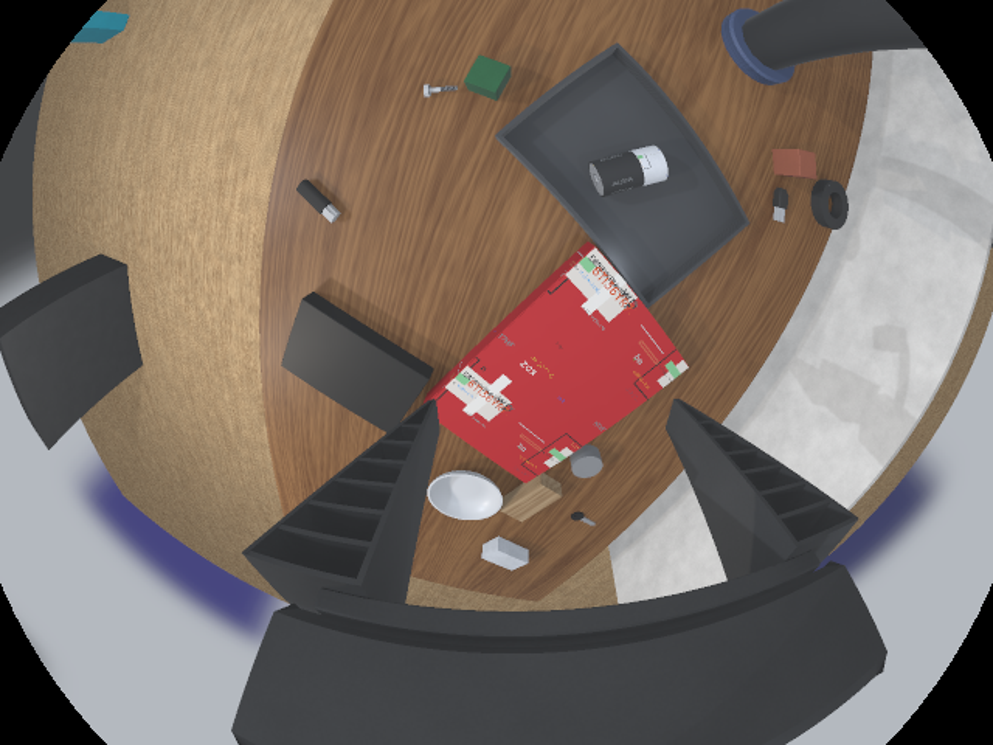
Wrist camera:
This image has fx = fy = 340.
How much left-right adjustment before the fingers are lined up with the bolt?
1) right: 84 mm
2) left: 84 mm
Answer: 2
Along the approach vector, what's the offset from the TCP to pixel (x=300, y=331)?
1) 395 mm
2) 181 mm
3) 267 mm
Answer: 2
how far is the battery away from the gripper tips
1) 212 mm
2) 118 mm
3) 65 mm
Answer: 1
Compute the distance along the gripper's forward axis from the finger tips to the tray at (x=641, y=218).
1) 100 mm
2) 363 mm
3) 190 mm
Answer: 3
